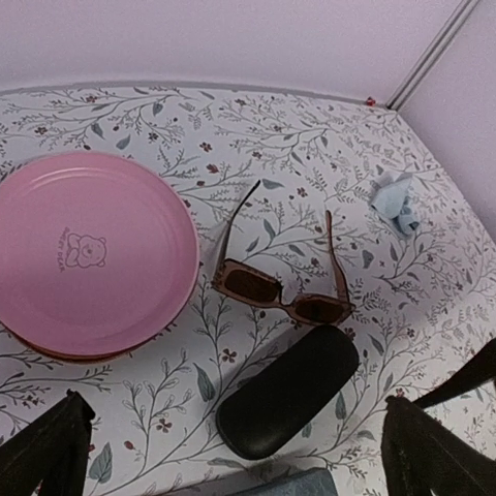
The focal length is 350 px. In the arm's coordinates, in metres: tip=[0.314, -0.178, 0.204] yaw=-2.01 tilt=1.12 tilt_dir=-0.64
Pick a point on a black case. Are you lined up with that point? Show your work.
Black case: at (262, 415)
Where the gripper would land, going straight down: (143, 445)
Error right in the picture ≈ 0.088 m
Error up in the picture ≈ 0.027 m
Picture right, in the arm's axes = (cos(yaw), sin(yaw)) = (cos(-2.01), sin(-2.01)) = (-0.425, -0.905)
Picture up, in the arm's axes = (-sin(yaw), cos(yaw)) = (0.905, -0.425)
Move = error right · picture right + error up · picture up = 0.088 · (-0.425, -0.905) + 0.027 · (0.905, -0.425) = (-0.013, -0.091) m
Goal = tip + move = (0.314, -0.178) + (-0.013, -0.091) = (0.301, -0.269) m
Distance to move = √((-0.013)² + (-0.091)²) = 0.092 m
Lined up (within 0.02 m)? 0.092 ≥ 0.02, so no
